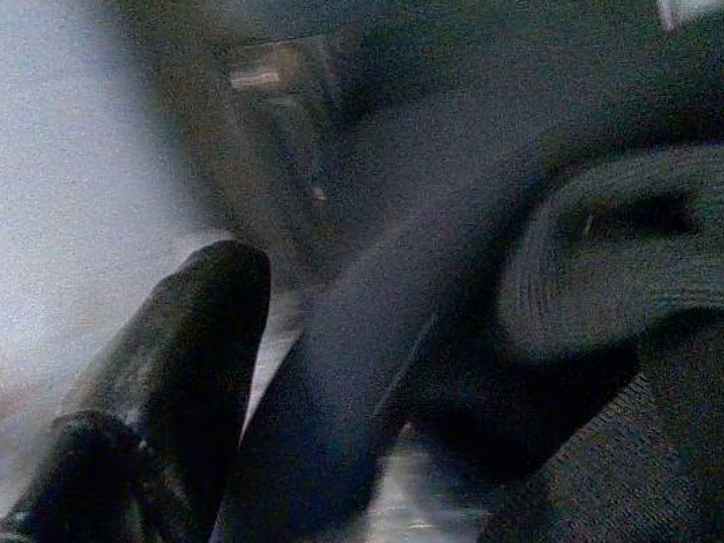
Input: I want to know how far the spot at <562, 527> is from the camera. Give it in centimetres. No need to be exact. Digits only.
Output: 9
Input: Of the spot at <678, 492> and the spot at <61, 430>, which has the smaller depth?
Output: spot at <61, 430>
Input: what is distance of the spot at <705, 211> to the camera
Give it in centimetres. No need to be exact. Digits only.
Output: 7
